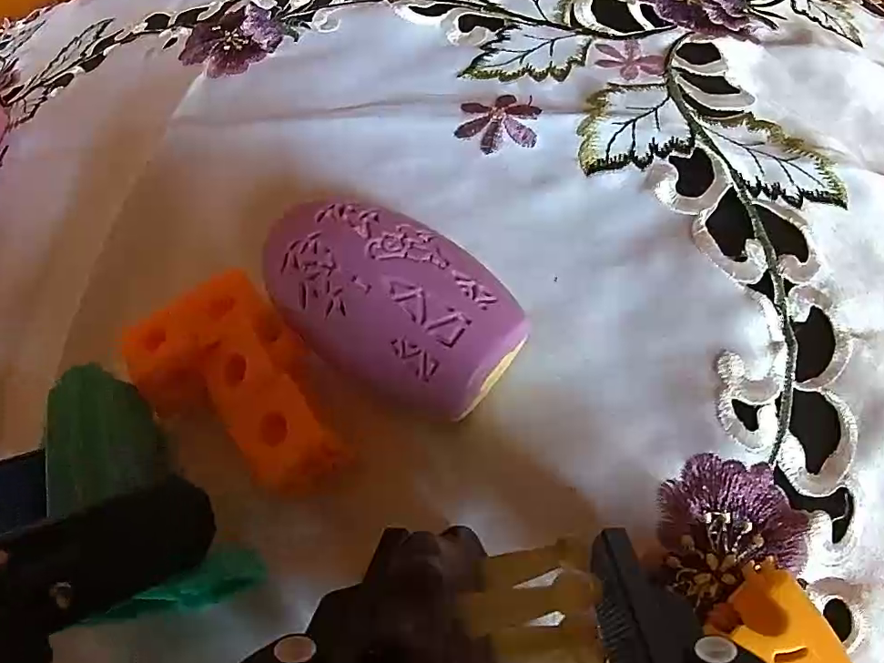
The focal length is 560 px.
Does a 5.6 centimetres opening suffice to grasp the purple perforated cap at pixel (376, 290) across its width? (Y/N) Y
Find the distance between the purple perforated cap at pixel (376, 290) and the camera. 4.8 inches
